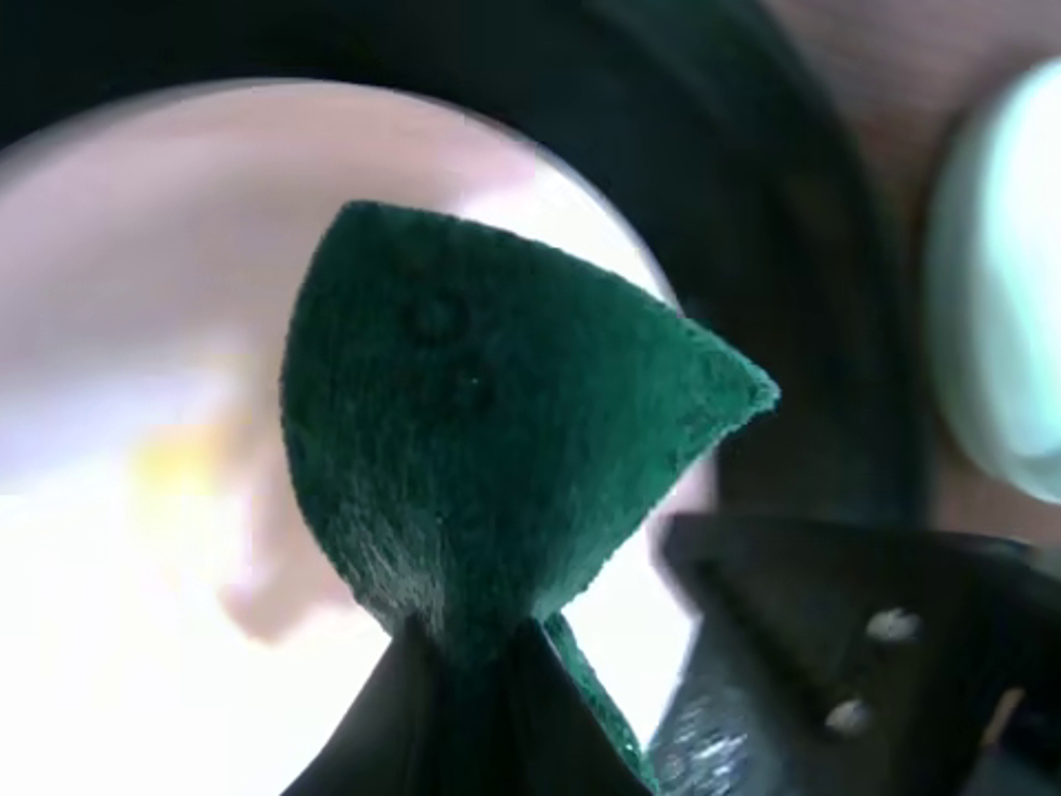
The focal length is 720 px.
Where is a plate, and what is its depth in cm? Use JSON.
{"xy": [20, 443], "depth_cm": 12.9}
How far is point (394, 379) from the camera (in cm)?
8.6
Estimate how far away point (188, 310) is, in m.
0.142
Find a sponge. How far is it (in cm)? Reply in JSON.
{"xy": [487, 421], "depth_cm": 8.3}
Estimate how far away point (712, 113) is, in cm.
21.1
